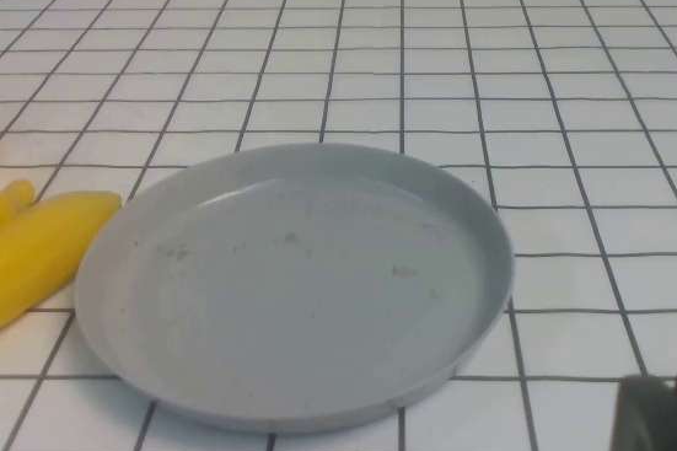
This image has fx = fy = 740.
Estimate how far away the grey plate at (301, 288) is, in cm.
32.6
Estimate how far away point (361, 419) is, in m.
0.287
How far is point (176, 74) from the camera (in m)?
0.545
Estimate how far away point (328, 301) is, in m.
0.348
